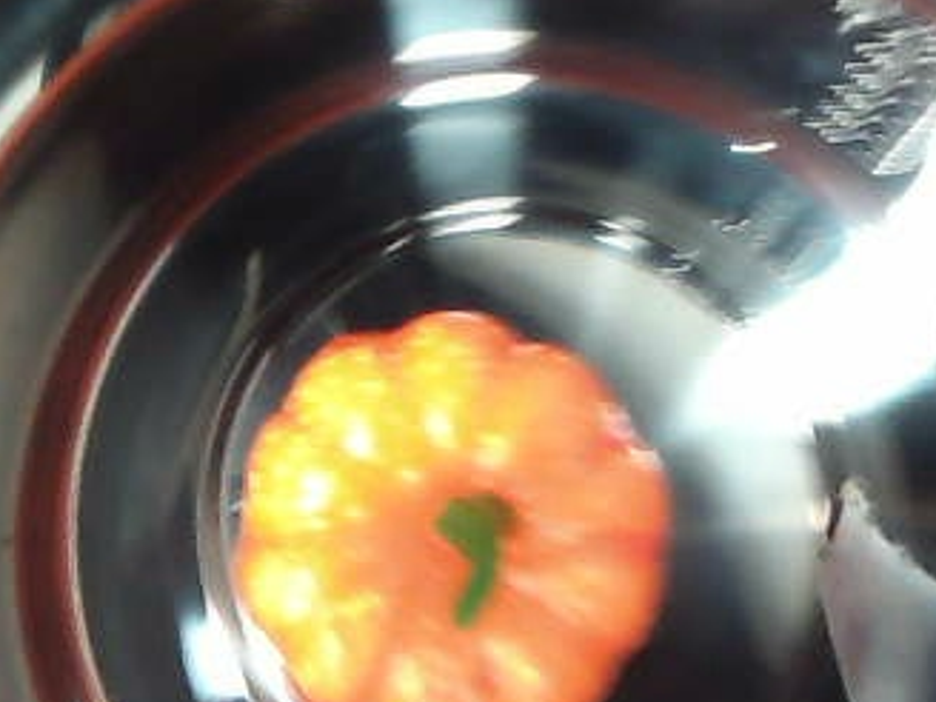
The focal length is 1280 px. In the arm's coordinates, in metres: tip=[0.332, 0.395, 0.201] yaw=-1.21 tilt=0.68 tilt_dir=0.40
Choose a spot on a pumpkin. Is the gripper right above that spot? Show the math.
Pumpkin: pixel (458, 537)
Spot straight below the gripper: (387, 587)
Error right in the picture: about 0.011 m
Error up in the picture: about 0.007 m
Picture right, in the arm's axes = (cos(yaw), sin(yaw)) = (cos(-1.21), sin(-1.21)) = (0.353, -0.936)
Picture up, in the arm's axes = (-sin(yaw), cos(yaw)) = (0.936, 0.353)
Move = error right * picture right + error up * picture up = 0.011 * (0.353, -0.936) + 0.007 * (0.936, 0.353) = (0.010, -0.008) m
Goal = tip + move = (0.332, 0.395) + (0.010, -0.008) = (0.342, 0.387) m
Length of the move = sqrt(0.010^2 + (-0.008)^2) = 0.013 m
Lined up (within 0.02 m)? 0.013 < 0.02, so yes
